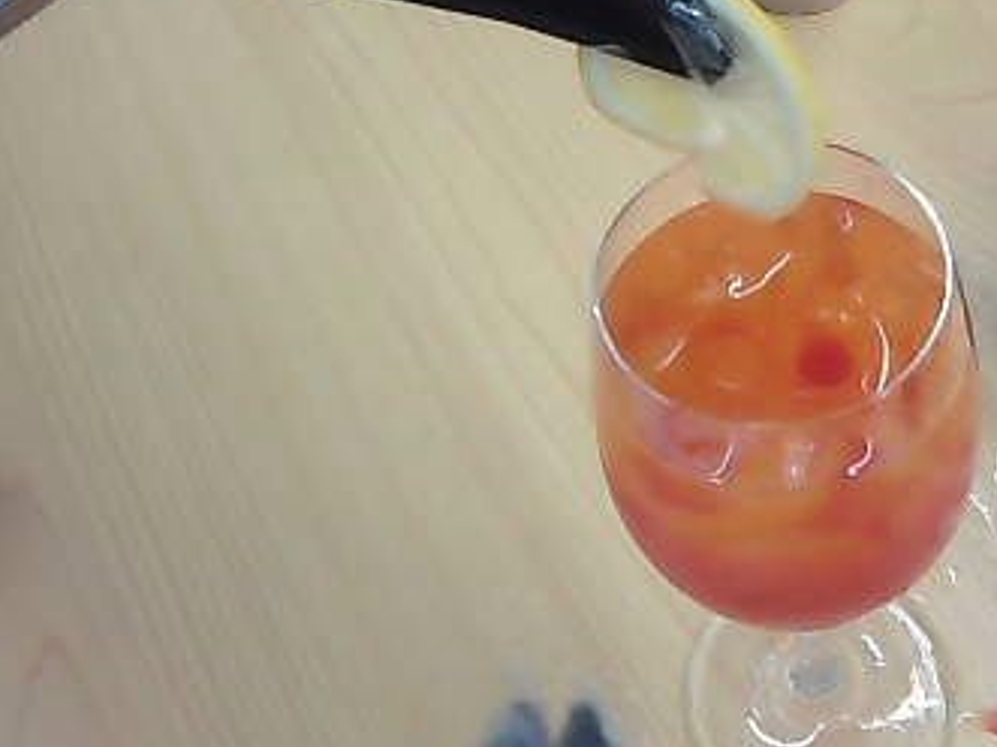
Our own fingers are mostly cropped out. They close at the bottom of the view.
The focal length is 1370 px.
gripper advance needed to reach the lemon slice (inches): 5.8
lateral correction for the lemon slice: right
